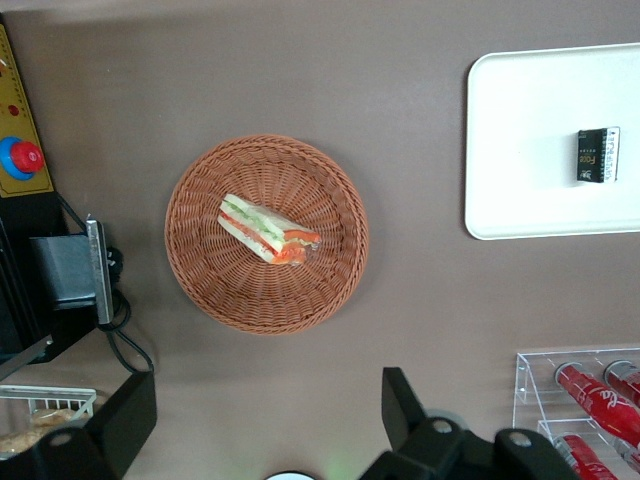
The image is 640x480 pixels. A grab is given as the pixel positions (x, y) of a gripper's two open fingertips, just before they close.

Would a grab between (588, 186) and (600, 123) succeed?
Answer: Yes

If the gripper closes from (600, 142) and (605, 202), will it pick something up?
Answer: No

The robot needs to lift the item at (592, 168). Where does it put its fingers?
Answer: [[585, 186], [607, 123]]

